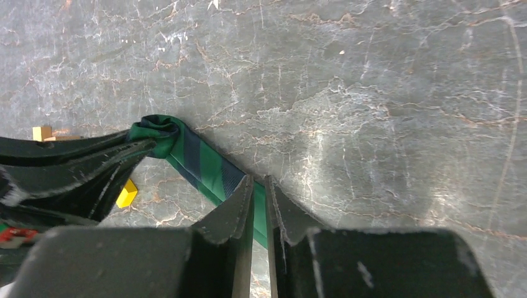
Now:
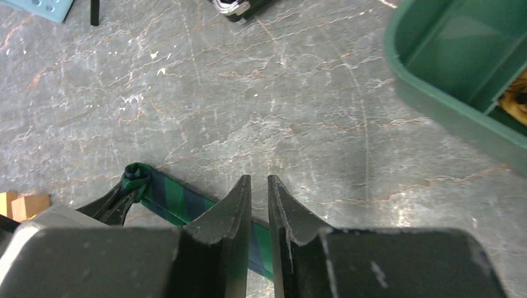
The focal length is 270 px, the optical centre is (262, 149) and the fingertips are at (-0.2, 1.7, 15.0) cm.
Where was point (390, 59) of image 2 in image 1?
out of view
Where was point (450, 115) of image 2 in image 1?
out of view
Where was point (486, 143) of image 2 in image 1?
out of view
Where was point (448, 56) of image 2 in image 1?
out of view
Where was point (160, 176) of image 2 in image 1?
[195, 138]
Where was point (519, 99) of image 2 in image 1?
out of view
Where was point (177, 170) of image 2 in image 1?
[222, 137]
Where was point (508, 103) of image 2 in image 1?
out of view
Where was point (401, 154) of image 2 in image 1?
out of view
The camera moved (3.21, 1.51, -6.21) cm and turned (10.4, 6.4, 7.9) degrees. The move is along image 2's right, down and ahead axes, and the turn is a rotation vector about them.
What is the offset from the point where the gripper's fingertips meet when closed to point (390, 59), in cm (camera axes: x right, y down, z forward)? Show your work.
In image 1: out of view, so can't triangulate
Estimated depth ≈ 13.8 cm
Right of the camera = (x − centre x) × depth ÷ focal length = (390 − 262) × 13.8 ÷ 270 = 6.5 cm
Down from the camera = (y − centre y) × depth ÷ focal length = (59 − 149) × 13.8 ÷ 270 = -4.6 cm
From the fingertips = (right, down, depth) − fingertips = (6.5, -4.6, 13.8) − (-0.2, 1.7, 15.0) = (6.7, -6.3, -1.2) cm
Would the fingertips close on that exact spot? no
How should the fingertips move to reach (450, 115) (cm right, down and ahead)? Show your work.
In image 1: out of view, so can't triangulate
Estimated depth ≈ 14.6 cm
Right of the camera = (x − centre x) × depth ÷ focal length = (450 − 262) × 14.6 ÷ 270 = 10.2 cm
Down from the camera = (y − centre y) × depth ÷ focal length = (115 − 149) × 14.6 ÷ 270 = -1.8 cm
From the fingertips = (right, down, depth) − fingertips = (10.2, -1.8, 14.6) − (-0.2, 1.7, 15.0) = (10.4, -3.5, -0.4) cm
Would the fingertips close on that exact spot? no
